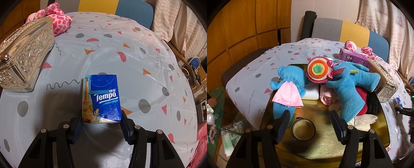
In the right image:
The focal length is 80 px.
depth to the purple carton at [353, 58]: 24.4 cm
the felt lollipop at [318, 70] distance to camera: 15.9 cm
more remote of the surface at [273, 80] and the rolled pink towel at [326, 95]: the surface at [273, 80]
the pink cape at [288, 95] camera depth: 16.2 cm
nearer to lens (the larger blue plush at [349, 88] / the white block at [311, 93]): the larger blue plush
